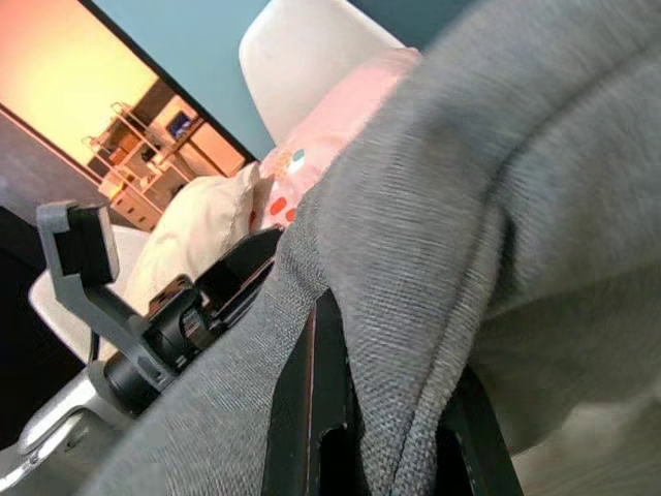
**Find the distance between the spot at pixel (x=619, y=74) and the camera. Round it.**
Roughly 6cm

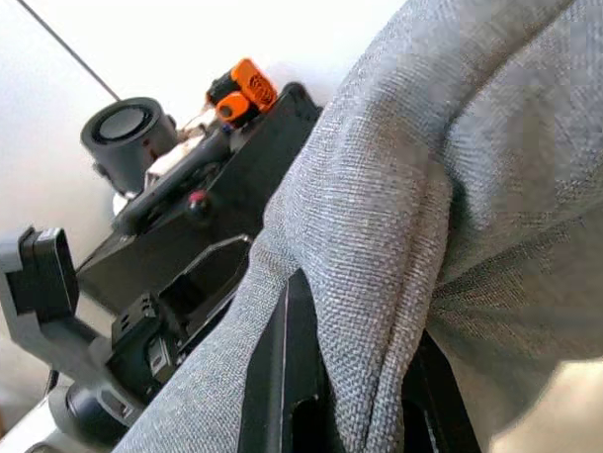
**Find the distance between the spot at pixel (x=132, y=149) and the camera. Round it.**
Roughly 64cm

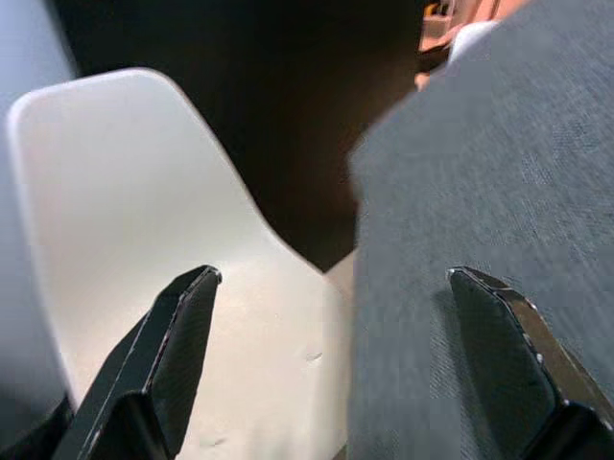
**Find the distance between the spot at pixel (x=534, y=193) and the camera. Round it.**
Roughly 12cm

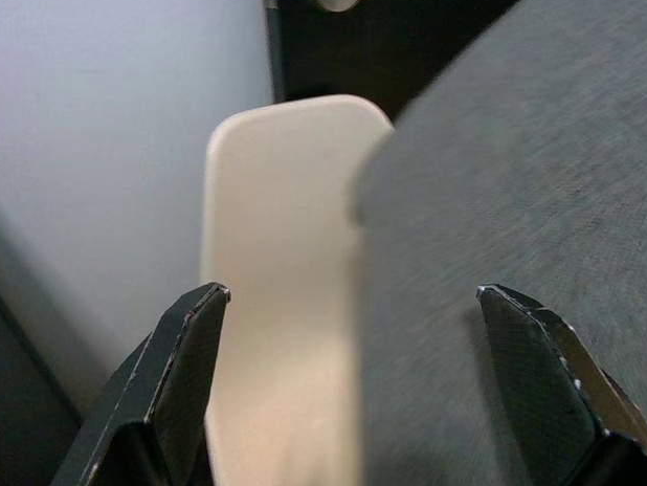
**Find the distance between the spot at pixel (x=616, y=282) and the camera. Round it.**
Roughly 10cm

